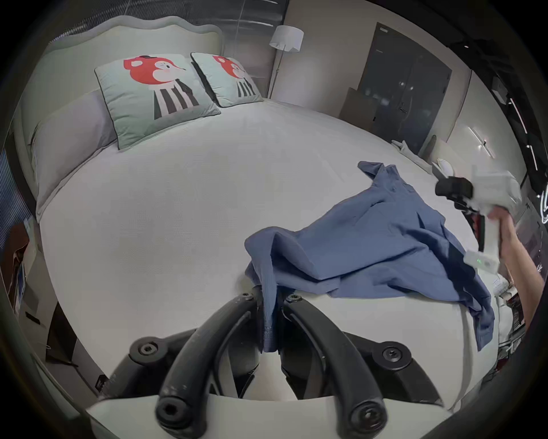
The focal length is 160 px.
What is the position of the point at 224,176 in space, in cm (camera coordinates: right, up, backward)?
(-8.4, 7.3, -26.1)

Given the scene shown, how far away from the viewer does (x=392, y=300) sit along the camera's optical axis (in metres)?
0.153

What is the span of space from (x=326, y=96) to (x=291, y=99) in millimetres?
552

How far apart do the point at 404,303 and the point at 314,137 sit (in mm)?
530

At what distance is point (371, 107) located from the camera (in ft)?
4.265

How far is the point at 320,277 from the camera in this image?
15.1cm

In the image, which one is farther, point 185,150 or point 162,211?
point 185,150

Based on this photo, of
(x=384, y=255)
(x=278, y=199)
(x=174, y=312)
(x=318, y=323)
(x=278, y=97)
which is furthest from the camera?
(x=278, y=97)

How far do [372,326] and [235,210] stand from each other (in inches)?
8.72

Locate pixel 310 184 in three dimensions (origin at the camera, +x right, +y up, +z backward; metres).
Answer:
(0.067, 0.064, -0.289)

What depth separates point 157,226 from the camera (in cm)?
17.3

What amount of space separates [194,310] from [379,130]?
120.70 inches

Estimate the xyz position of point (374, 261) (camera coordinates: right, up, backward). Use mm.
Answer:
(128, -54, -176)

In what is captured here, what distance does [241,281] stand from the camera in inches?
6.07

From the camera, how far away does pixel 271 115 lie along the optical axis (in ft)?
2.043

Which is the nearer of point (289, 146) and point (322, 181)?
point (322, 181)

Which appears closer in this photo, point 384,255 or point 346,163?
point 384,255

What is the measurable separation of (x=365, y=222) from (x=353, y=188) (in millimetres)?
109

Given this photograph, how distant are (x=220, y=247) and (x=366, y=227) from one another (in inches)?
8.32

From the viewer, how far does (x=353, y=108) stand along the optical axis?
1.367 m

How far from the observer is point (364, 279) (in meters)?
0.165

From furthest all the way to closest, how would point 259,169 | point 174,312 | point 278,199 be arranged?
point 259,169, point 278,199, point 174,312

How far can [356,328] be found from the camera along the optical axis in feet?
0.426
